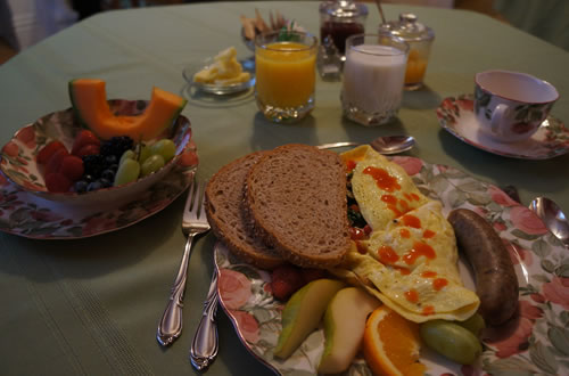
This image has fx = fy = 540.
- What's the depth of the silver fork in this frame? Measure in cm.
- 40.2 centimeters.
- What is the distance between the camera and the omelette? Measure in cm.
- 42.4 centimeters.
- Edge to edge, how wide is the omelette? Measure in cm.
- 9.4 centimeters.
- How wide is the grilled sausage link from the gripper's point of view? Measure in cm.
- 2.7 centimeters.
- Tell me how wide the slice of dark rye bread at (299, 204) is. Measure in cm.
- 8.6 centimeters.
